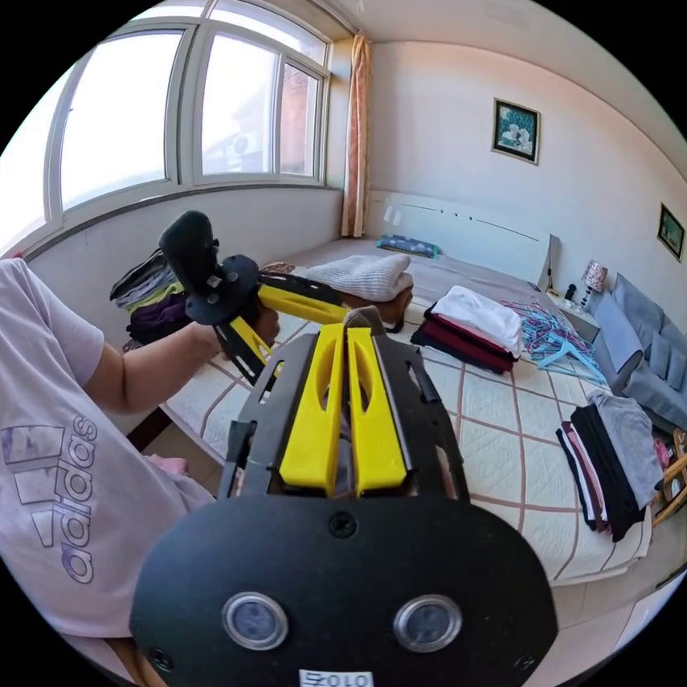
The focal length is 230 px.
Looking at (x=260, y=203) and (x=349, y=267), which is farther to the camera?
(x=260, y=203)

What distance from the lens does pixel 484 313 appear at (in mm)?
625

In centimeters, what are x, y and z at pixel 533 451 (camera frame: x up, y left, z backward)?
(-25.1, -45.9, -38.5)

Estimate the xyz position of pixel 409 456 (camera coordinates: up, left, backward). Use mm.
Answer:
(-34, -20, -62)

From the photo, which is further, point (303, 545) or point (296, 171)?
point (296, 171)

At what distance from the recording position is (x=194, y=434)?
0.485m

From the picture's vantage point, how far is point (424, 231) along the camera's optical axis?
195.2cm

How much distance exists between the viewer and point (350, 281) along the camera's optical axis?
28.81 inches

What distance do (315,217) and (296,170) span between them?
0.644 m

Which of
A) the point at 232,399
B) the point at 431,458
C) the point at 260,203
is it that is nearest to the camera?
the point at 431,458

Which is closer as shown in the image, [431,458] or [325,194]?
[431,458]

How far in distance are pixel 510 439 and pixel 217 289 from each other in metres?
0.633

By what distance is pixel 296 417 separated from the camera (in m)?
0.074

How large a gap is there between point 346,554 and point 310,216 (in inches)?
73.75

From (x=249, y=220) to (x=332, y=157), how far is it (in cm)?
133.0

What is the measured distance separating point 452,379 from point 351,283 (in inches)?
17.13

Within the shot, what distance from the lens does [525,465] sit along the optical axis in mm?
358

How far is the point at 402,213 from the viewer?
1972 mm

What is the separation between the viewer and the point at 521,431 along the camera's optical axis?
43.5 centimetres

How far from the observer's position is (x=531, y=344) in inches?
29.04

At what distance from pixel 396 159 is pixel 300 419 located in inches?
97.64

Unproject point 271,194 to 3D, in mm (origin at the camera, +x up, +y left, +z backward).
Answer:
(922, 447, -1195)

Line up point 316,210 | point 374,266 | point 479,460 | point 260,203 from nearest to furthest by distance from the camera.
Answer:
1. point 479,460
2. point 374,266
3. point 260,203
4. point 316,210
